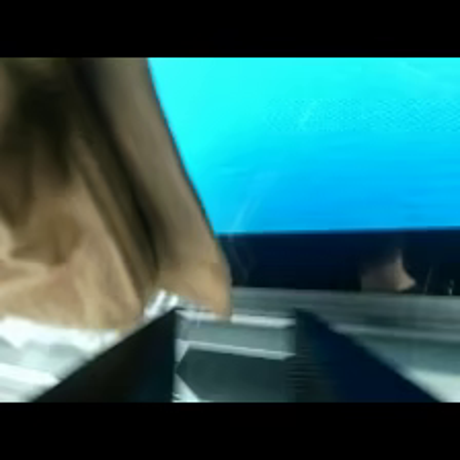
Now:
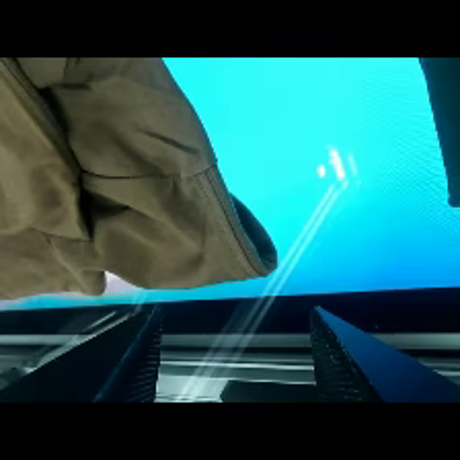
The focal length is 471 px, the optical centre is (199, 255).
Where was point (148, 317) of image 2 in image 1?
on the gripper
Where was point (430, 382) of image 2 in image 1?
on the gripper
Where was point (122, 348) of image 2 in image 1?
on the gripper
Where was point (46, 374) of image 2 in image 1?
on the gripper
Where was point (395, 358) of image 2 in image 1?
on the gripper
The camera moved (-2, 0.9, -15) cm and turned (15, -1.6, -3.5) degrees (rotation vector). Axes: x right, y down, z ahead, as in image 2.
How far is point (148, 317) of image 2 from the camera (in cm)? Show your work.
Match in image 1: it moves with the camera, so can't triangulate
Depth ≈ 15.7 cm
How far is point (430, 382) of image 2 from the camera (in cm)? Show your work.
Match in image 1: it moves with the camera, so can't triangulate
Depth ≈ 11.2 cm
